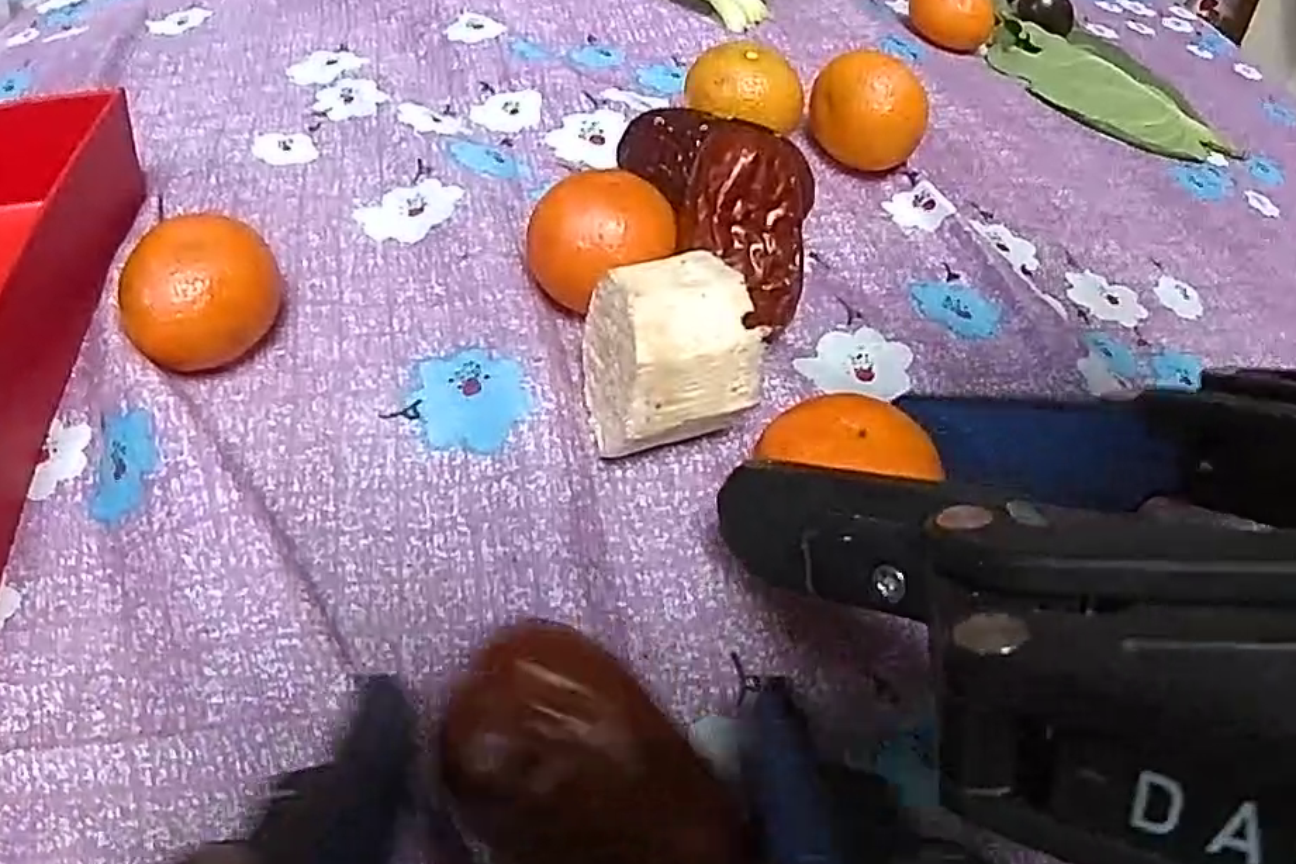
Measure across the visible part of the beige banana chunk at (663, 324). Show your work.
True size ~ 3.2 cm
Edges: (647, 262), (692, 436)
Size in pixels = sqrt((692 - 647)**2 + (436 - 262)**2) = 180 px
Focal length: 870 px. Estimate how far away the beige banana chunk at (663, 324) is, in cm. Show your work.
Distance from the camera = focal length * true size / size in pixels = 870 * 3.2 / 180 = 15.5 cm
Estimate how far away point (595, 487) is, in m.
0.16
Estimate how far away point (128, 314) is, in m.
0.15
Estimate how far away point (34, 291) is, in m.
0.15
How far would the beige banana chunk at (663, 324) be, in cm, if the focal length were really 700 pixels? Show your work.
Distance from the camera = focal length * true size / size in pixels = 700 * 3.2 / 180 = 12.4 cm
